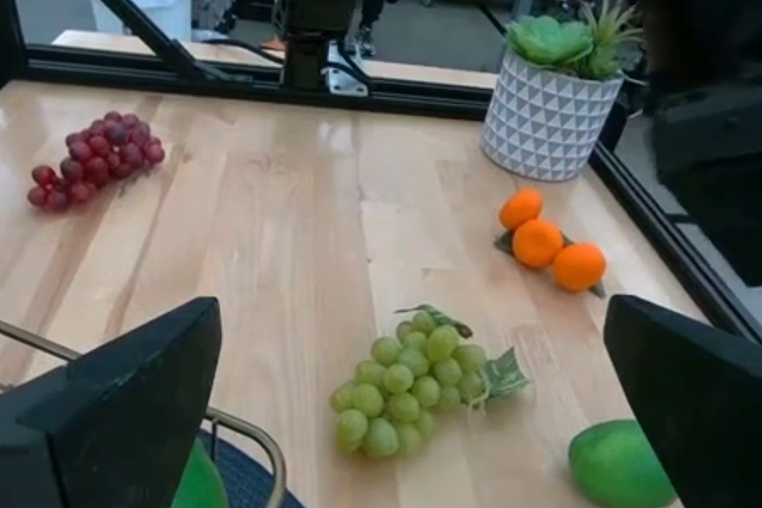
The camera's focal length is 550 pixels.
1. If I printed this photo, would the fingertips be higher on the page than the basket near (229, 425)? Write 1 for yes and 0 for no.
1
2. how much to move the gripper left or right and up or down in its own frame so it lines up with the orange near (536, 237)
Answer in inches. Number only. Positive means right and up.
[+5.8, -5.1]
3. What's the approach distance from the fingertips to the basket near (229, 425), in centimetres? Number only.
7.2
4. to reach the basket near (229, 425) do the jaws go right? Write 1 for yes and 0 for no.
0
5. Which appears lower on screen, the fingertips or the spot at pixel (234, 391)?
the spot at pixel (234, 391)
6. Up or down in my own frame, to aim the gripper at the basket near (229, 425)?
down
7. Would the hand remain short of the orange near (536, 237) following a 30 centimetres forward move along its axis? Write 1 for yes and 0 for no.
1
